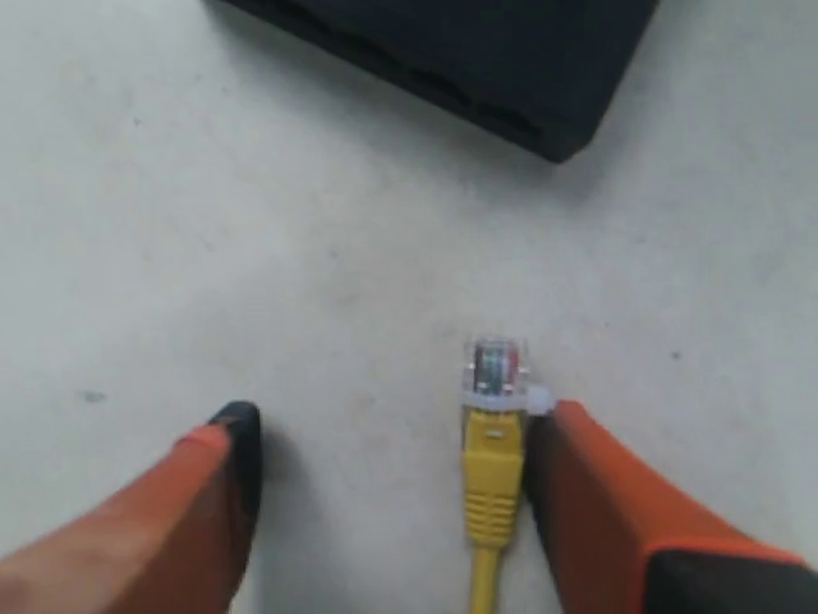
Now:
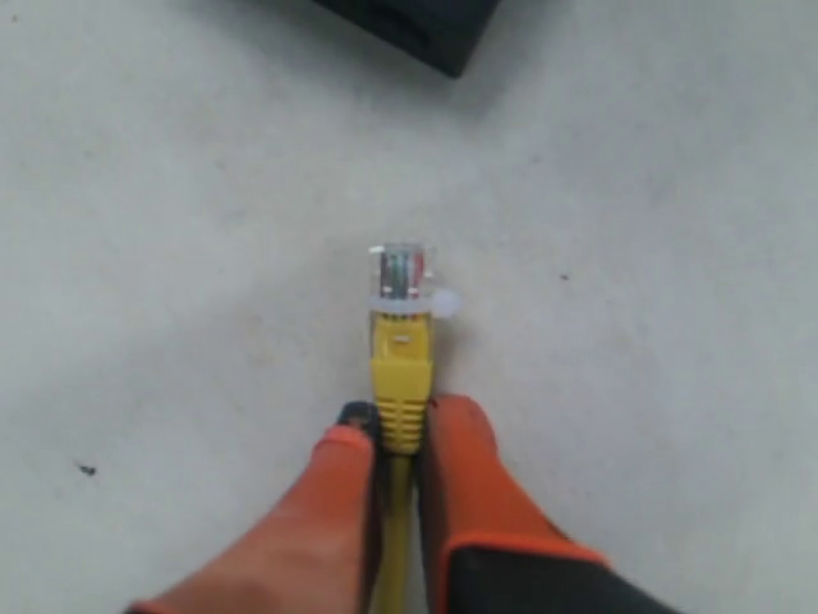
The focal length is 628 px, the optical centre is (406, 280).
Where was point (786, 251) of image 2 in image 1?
out of view
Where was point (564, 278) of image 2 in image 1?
[674, 356]
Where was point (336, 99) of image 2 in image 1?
[442, 189]
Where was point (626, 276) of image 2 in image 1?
[736, 354]
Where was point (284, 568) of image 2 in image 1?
on the gripper
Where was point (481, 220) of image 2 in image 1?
[586, 301]
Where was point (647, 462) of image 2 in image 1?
hidden
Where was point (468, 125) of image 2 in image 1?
[572, 210]
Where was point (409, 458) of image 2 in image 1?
on the gripper
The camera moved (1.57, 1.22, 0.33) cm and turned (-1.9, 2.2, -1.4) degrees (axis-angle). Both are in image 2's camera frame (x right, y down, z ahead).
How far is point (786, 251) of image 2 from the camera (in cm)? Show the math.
Match in image 1: out of view, so can't triangulate
Depth ≈ 12.0 cm
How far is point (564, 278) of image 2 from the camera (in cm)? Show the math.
Match in image 1: (674, 356)
Lens distortion: small
Corrected for the turn = (674, 356) rotated by (1.9, -2.2, 1.4) degrees = (643, 340)
Shift in x = 643 - 564 = 79 px
Pixels from centre = 643 - 406 = 237 px
Depth = (focal length × move right - pixels from centre × move ahead) / shift = (628 × 1.57 - 237 × 0.33) / 79 = (985.96 - 78.21) / 79 = 907.75 / 79 = 11.5 cm
